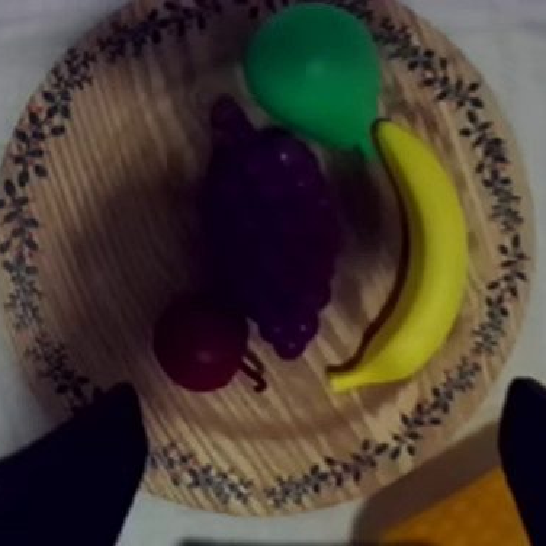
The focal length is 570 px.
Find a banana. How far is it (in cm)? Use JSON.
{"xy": [430, 262], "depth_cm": 29.0}
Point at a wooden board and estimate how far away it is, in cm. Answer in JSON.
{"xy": [31, 218], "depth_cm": 25.2}
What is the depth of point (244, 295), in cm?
26.1
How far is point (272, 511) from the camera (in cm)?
30.4
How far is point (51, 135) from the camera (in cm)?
25.1
